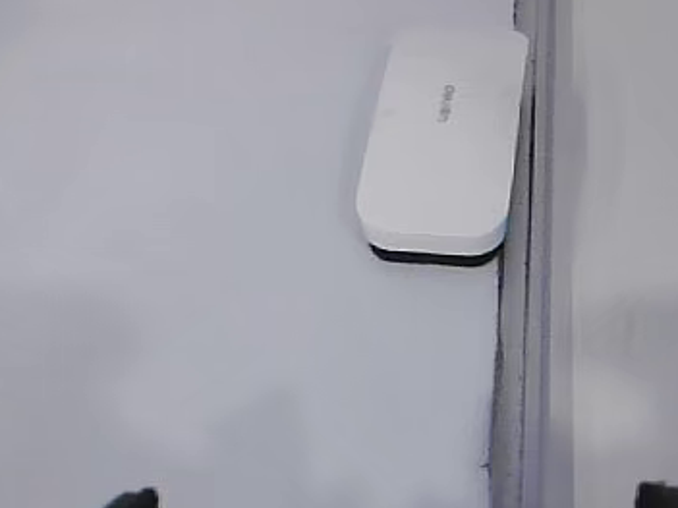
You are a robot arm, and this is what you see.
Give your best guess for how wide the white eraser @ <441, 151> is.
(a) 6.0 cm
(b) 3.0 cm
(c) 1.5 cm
(a) 6.0 cm
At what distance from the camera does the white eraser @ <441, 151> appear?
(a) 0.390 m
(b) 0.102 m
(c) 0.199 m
(a) 0.390 m
